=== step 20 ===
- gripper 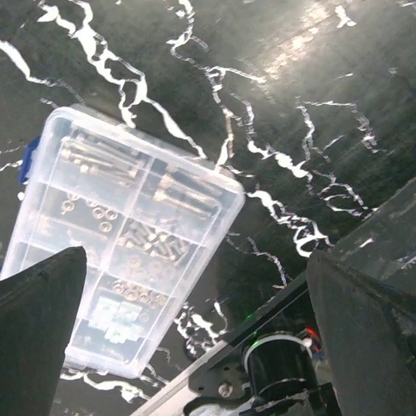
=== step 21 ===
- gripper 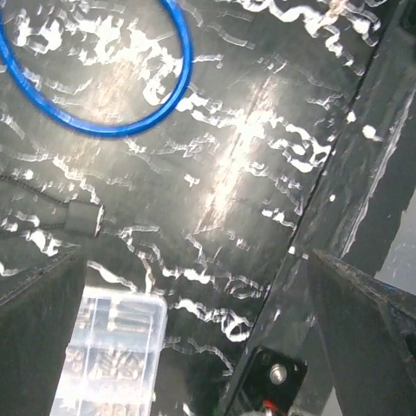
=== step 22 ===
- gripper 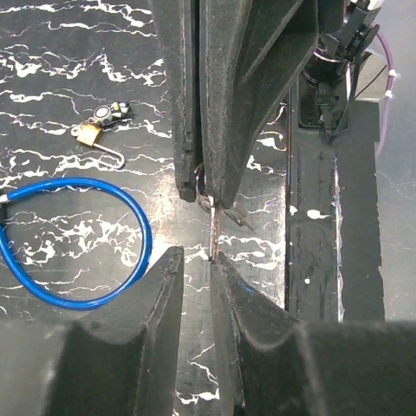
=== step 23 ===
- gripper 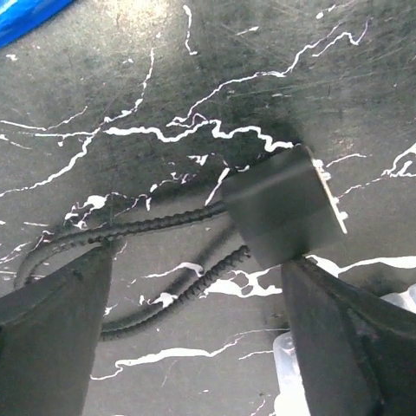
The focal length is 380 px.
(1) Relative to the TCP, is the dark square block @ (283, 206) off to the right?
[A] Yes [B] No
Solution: A
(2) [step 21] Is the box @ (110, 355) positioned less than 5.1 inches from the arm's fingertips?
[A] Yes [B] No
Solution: B
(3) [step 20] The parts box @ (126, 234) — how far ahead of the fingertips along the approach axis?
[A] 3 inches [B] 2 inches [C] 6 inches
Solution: A
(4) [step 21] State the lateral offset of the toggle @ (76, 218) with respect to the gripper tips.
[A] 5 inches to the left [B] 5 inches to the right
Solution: A
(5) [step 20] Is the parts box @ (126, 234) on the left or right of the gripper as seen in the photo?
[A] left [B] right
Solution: A
